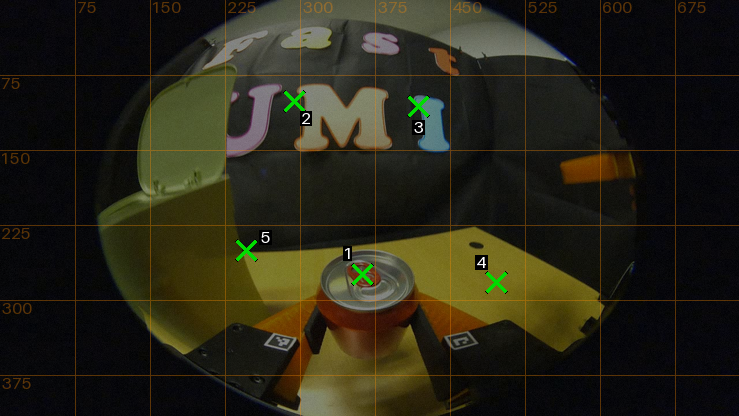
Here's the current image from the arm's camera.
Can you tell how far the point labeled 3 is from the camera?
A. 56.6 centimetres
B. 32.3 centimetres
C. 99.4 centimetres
A
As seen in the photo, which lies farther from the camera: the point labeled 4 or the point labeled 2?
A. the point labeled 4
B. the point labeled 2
B
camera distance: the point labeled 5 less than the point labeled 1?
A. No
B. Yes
A
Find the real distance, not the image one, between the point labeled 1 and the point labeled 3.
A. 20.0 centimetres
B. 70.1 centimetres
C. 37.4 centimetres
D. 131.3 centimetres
B
